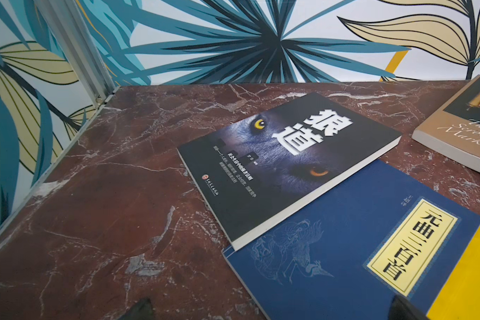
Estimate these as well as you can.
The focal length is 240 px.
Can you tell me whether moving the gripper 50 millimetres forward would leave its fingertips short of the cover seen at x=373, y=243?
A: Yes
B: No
A
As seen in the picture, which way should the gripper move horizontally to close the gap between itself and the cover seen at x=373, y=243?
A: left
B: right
B
